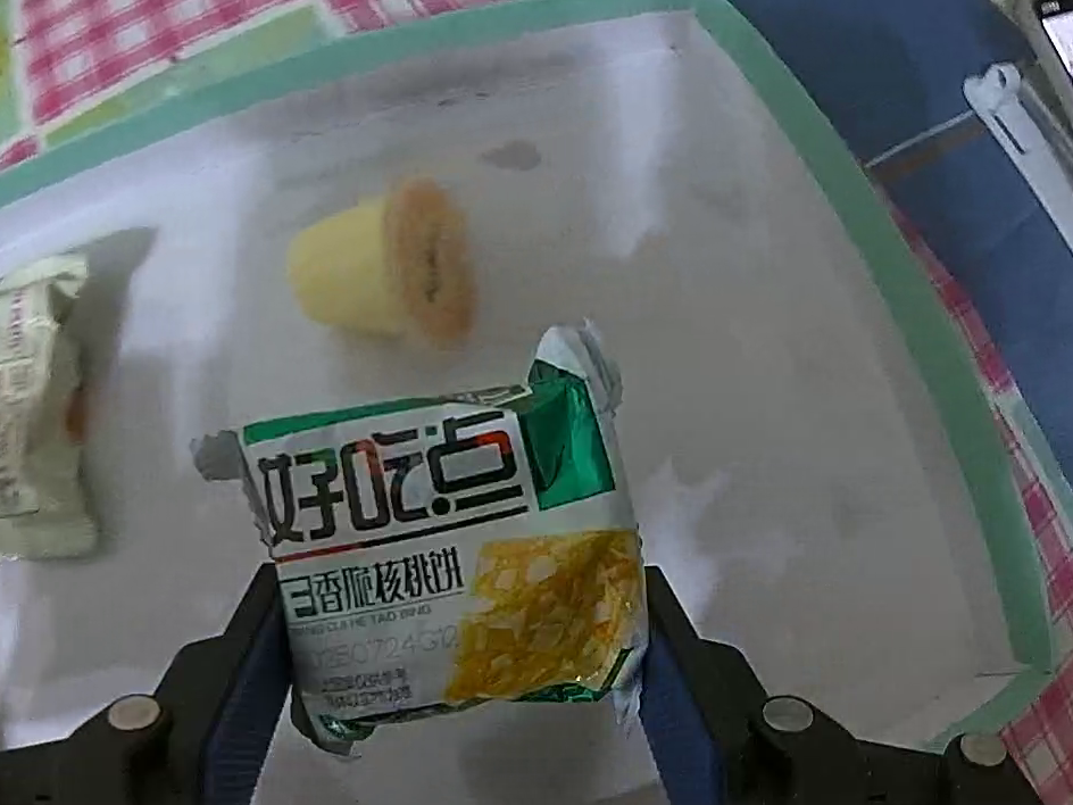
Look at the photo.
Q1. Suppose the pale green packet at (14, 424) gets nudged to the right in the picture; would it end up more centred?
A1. Yes

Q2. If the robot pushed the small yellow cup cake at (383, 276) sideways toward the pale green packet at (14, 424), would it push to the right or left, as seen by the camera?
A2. Left

